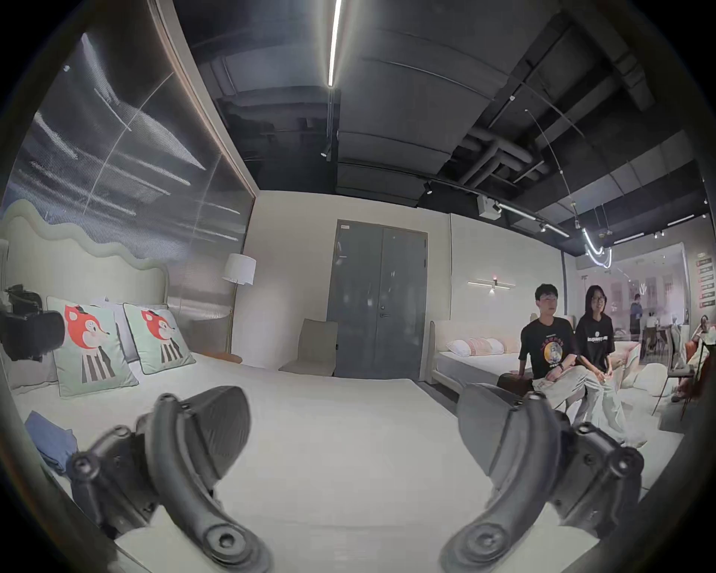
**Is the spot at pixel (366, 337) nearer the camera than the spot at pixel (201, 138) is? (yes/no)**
No.

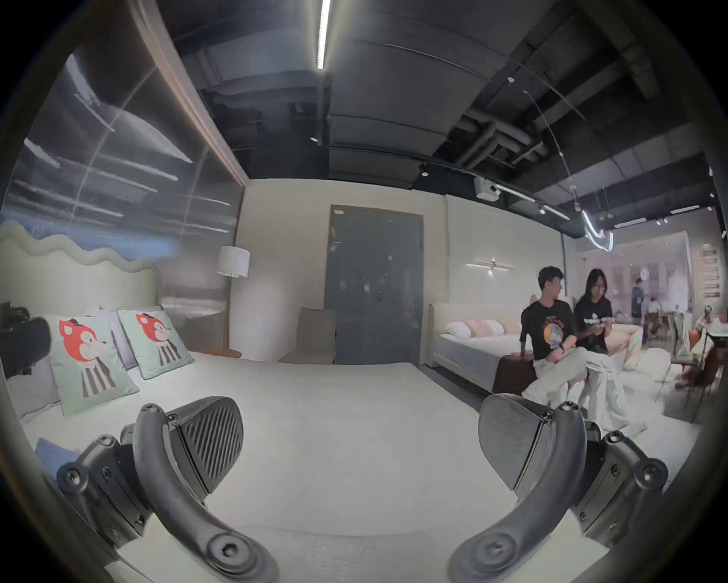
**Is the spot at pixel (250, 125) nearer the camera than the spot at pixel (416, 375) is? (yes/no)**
No.

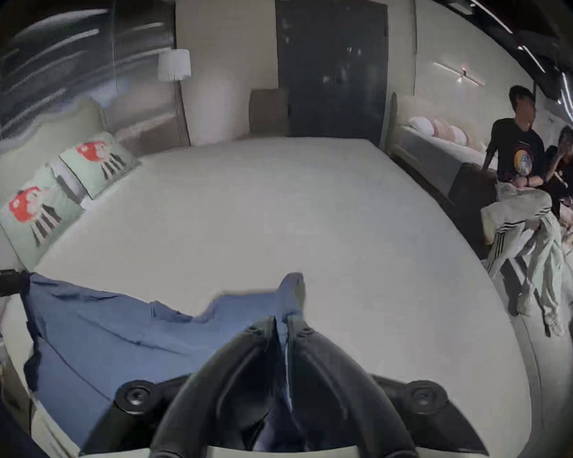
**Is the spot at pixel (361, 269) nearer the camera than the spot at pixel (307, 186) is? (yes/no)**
Yes.

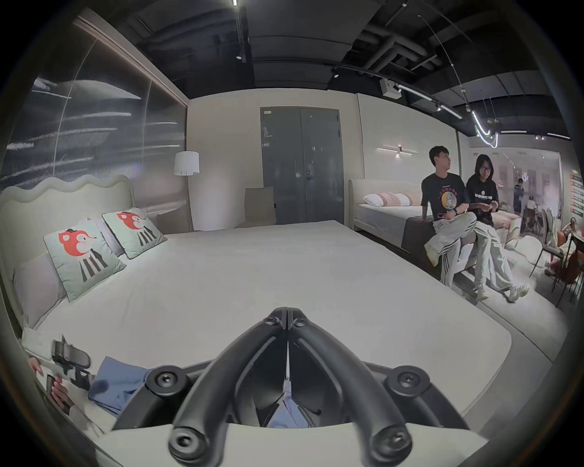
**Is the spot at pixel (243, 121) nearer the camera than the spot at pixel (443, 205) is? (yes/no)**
No.

